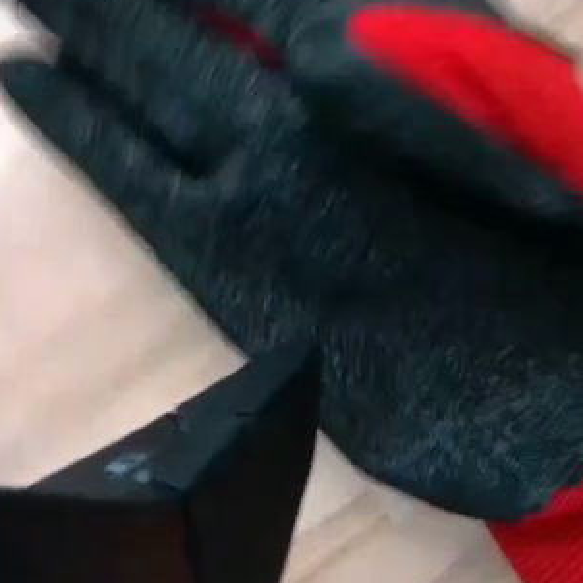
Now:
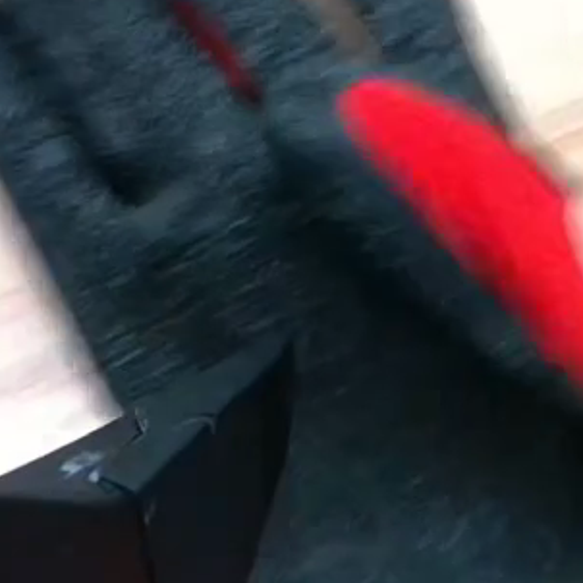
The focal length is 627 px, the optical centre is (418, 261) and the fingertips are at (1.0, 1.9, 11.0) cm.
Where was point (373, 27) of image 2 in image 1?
out of view
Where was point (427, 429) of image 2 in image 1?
[503, 301]
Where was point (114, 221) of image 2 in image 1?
[193, 193]
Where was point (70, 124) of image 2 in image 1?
[138, 129]
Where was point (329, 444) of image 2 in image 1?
[417, 331]
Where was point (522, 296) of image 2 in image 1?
[547, 150]
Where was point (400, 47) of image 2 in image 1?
out of view
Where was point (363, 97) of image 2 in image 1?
[363, 25]
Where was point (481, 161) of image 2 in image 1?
[485, 50]
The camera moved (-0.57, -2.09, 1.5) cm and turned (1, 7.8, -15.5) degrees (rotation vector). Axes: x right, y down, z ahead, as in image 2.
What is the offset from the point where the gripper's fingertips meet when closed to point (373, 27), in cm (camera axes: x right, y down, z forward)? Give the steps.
Match in image 1: out of view, so can't triangulate
Estimated depth ≈ 13.2 cm
Right of the camera = (x - centre x) · depth / focal length = (373 - 418) · 13.2 / 627 = -0.9 cm
Down from the camera = (y - centre y) · depth / focal length = (27 - 261) · 13.2 / 627 = -4.9 cm
From the fingertips = (right, down, depth) - fingertips = (-0.9, -4.9, 13.2) - (1.0, 1.9, 11.0) = (-1.9, -6.8, 2.2) cm
Between the fingers? no
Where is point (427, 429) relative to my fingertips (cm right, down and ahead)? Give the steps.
Match in image 1: (503, 301)
Lens distortion: small
Without the rotation = (503, 301) rotated by (-1, -7.8, 15.5) degrees = (403, 321)
Shift in y = 321 - 429 = -108 px
Pixels from centre = 321 - 261 = 60 px
Depth = (focal length · move down - pixels from centre · move ahead) / shift = (627 · (-2.09) - 60 · 1.5) / (-108) = (-1310.43 - 90) / (-108) = -1400.43 / (-108) = 13.0 cm
Right of the camera = (x - centre x) · depth / focal length = (427 - 418) · 13.0 / 627 = 0.2 cm
Down from the camera = (y - centre y) · depth / focal length = (429 - 261) · 13.0 / 627 = 3.5 cm
From the fingertips = (right, down, depth) - fingertips = (0.2, 3.5, 13.0) - (1.0, 1.9, 11.0) = (-0.8, 1.6, 2.0) cm
Between the fingers? no
